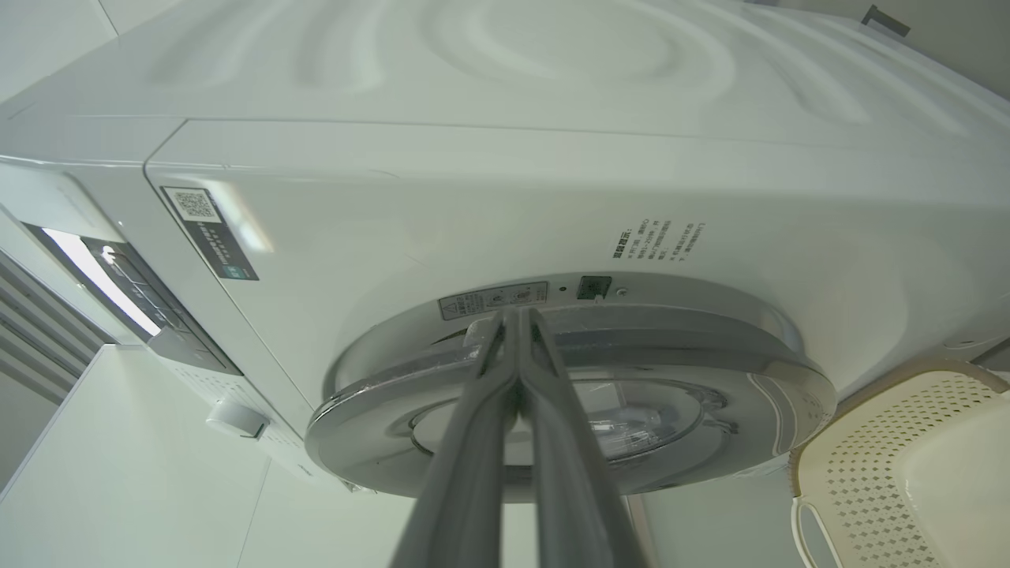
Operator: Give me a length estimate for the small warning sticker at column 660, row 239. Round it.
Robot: About 0.05 m.
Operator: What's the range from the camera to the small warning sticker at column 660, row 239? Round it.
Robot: About 0.22 m.
